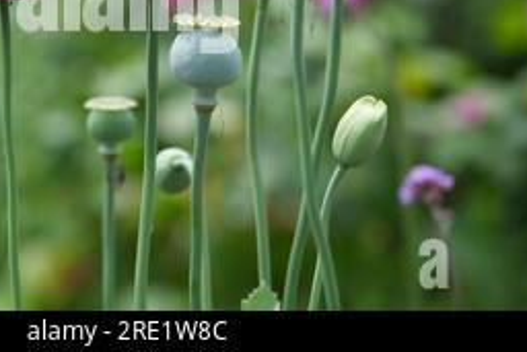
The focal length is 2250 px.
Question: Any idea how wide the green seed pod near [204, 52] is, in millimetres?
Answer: That'd be about 27 millimetres.

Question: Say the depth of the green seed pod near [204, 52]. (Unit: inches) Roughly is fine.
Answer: 35 inches.

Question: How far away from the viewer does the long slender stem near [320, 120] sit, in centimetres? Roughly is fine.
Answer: I'd estimate 91 centimetres.

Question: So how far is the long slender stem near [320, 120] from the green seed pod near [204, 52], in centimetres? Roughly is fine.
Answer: approx 6 centimetres

